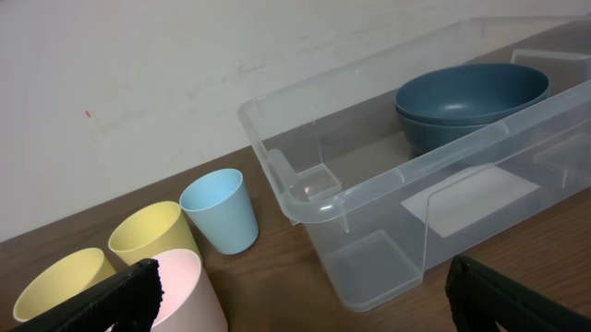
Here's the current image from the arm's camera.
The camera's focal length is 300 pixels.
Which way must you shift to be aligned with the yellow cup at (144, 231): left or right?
Confirmed: left.
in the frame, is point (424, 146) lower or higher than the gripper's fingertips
Point (424, 146) is higher in the frame.
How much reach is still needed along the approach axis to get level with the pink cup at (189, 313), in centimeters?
Around 7.7 cm forward.
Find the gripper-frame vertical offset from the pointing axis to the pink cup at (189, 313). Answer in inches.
It's 4.7 in down.
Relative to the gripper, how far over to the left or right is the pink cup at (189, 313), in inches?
Maybe 3.1 in to the left.
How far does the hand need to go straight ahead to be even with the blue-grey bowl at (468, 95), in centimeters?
About 36.7 cm.
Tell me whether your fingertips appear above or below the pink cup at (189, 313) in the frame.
The fingertips appear above the pink cup at (189, 313) in the frame.
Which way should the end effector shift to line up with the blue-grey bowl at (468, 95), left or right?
I'd say right.
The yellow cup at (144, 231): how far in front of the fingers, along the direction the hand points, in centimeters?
20.4 cm in the pointing direction.
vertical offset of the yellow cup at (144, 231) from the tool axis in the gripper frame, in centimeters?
It's 14.7 cm down.
